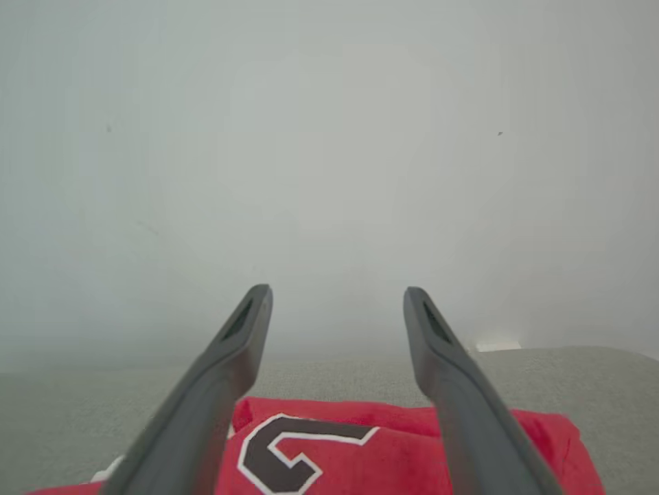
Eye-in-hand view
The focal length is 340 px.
Q1. In terms of distance to the camera, which is greater: the surface at (50,109) or the surface at (191,435)? Tell me briefly.
A1. Looks like the surface at (50,109).

Q2. Need the closer of the surface at (223,402) and the surface at (530,223) to the camera. Tell me briefly.
A2. Should be the surface at (223,402).

Q3. please estimate depth for the surface at (408,179)
In millimeters, please. Tell me briefly.
A3. Its depth is about 485mm.

Q4. Please compare the surface at (504,79) and the surface at (570,393) and say which is nearer to the camera. Tell me briefly.
A4. Looks like the surface at (570,393).

Q5. What is the distance between the surface at (223,402) and the surface at (570,393), measured point to point, in millimeters? Tell me briefly.
A5. I get 352mm.

Q6. Q: distance between the surface at (408,179) and the surface at (50,109), in millimeters? Tell me briefly.
A6. Looks like 515mm.

Q7. What distance is there between the surface at (504,79) and the surface at (191,435), in millimeters? Tell me briefly.
A7. About 503mm apart.

